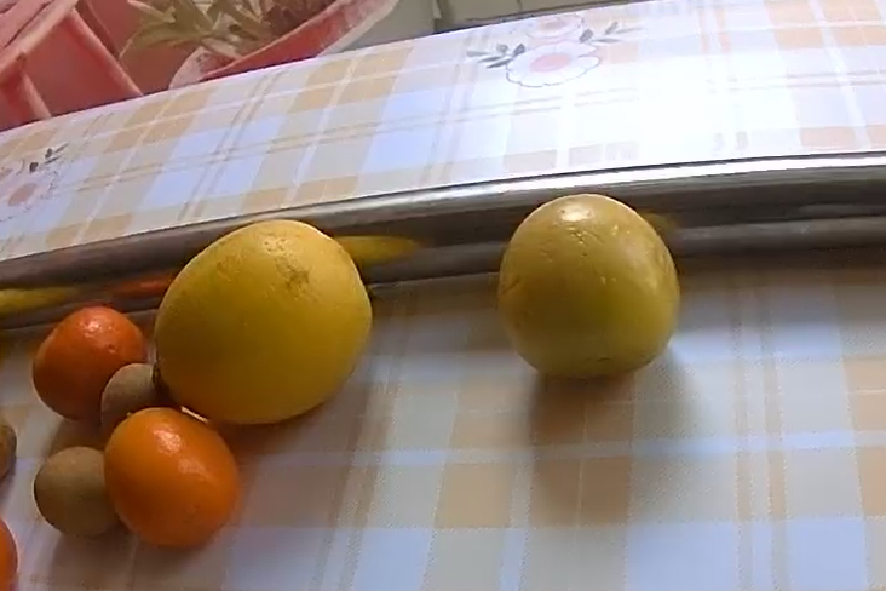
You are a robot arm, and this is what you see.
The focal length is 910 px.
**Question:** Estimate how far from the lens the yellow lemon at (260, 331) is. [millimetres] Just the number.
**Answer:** 232

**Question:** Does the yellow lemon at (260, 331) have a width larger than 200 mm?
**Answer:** no

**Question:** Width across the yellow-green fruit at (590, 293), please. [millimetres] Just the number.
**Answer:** 45

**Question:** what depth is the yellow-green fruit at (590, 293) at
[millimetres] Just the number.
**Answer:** 213

